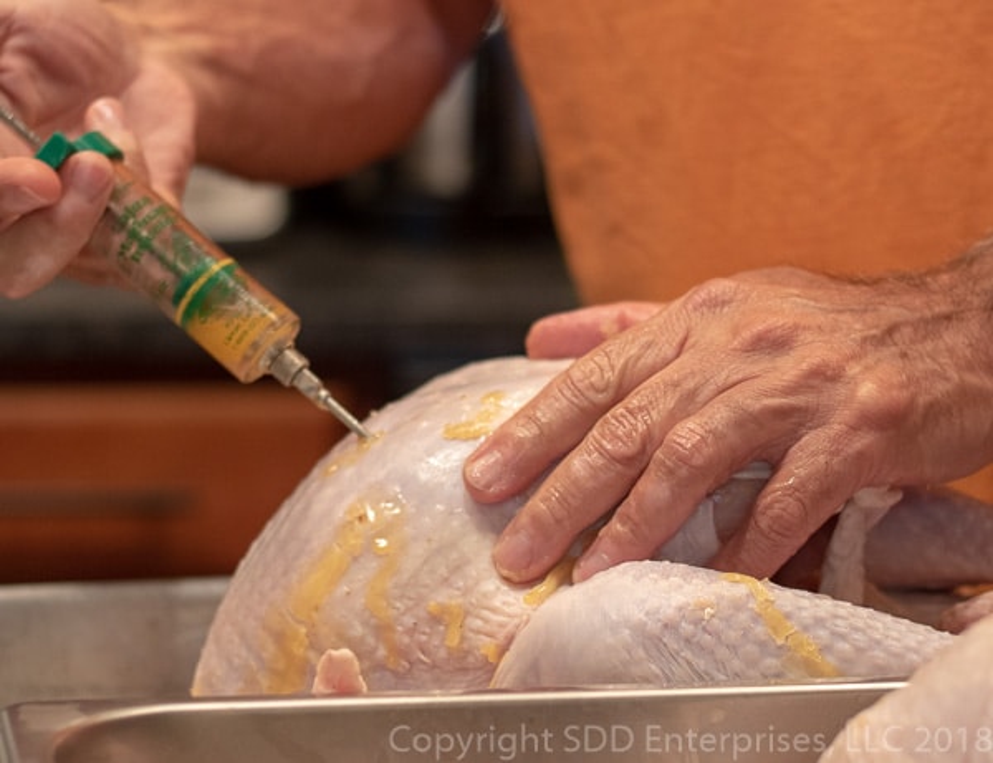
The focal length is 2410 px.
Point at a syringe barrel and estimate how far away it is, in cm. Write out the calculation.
Position in the image: (192, 280)
Edges: (110, 202), (273, 356)
Span in the image = sqrt((273 - 110)^2 + (356 - 202)^2) = 224 px
True span: about 8.5 cm
Depth = focal length * true span / span in the image = 2410 * 8.5 / 224 = 91.5 cm
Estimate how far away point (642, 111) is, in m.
1.18
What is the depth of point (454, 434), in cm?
89.4
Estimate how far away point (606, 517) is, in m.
0.86
